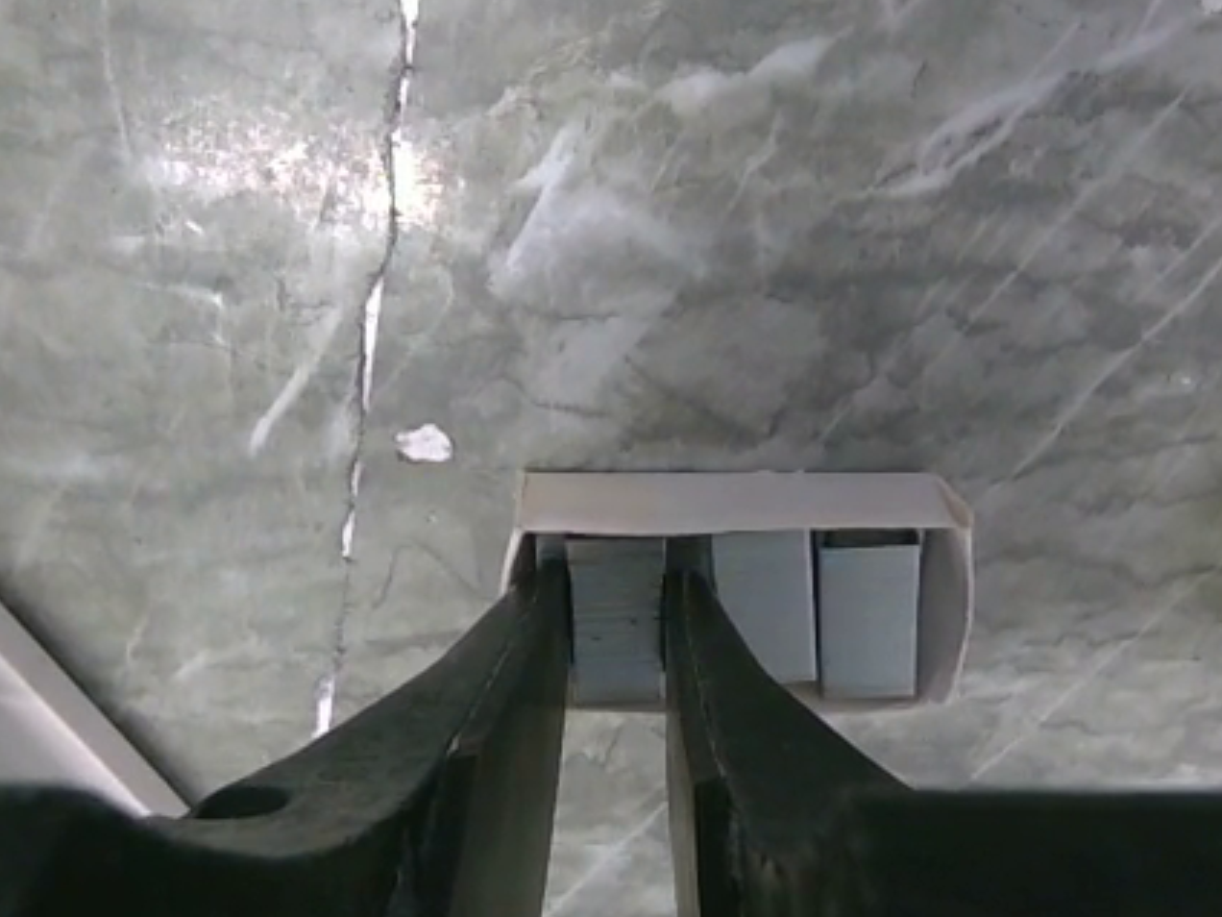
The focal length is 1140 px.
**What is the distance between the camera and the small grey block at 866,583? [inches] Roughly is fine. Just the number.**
6

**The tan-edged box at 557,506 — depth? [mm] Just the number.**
145

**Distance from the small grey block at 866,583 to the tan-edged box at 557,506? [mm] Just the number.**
40

